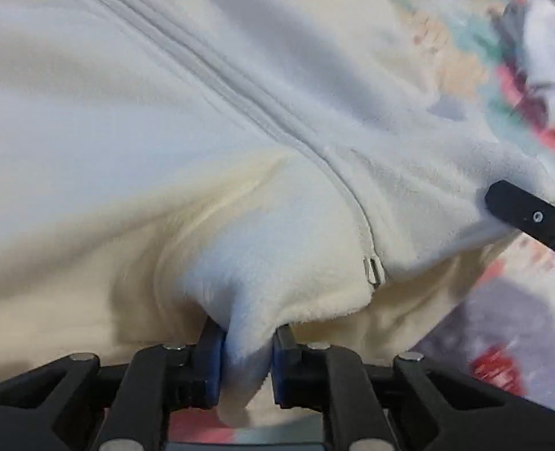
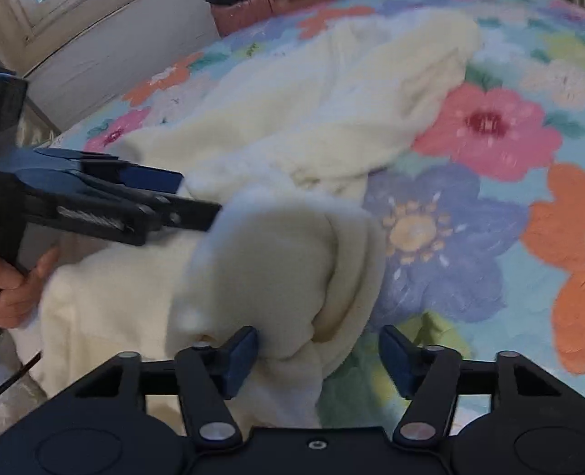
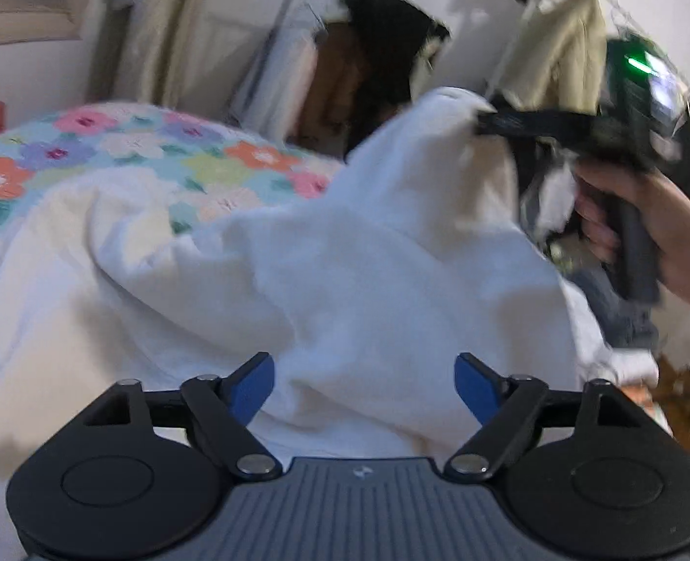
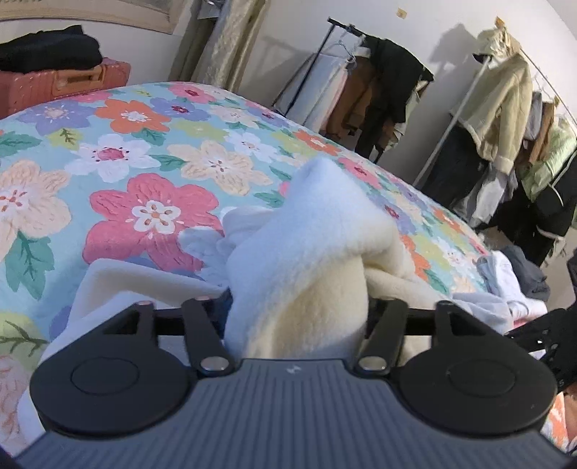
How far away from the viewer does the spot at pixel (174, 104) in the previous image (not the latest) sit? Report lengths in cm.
131.3
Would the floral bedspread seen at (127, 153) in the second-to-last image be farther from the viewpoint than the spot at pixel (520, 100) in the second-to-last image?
no
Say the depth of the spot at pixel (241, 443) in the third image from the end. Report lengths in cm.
5.3
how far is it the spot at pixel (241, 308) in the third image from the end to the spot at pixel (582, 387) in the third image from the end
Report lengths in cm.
18.9
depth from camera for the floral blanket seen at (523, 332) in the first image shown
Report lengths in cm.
26.8
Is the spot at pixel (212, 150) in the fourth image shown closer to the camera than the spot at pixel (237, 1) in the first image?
no
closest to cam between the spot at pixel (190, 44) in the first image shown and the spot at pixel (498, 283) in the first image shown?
spot at pixel (190, 44) in the first image shown
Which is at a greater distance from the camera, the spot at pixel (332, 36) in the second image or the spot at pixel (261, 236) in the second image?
spot at pixel (332, 36) in the second image
